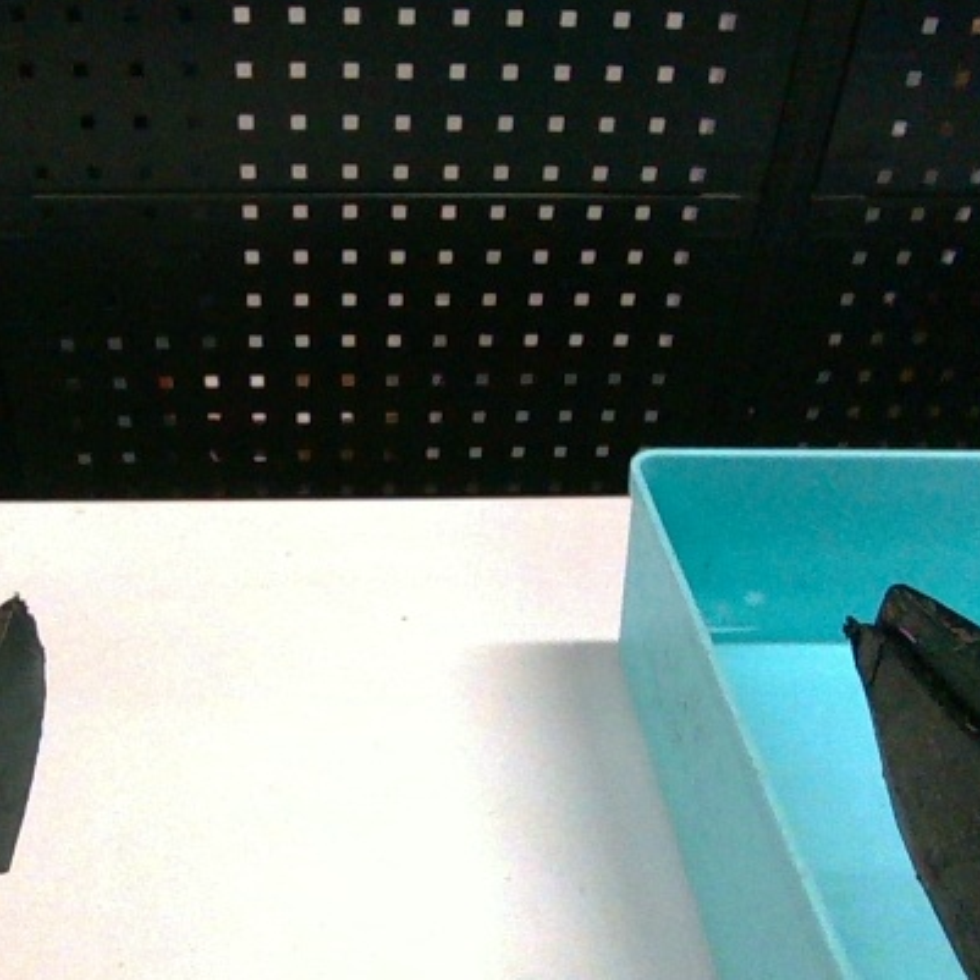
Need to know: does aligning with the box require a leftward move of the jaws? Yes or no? No.
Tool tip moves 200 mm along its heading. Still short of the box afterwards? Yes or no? No.
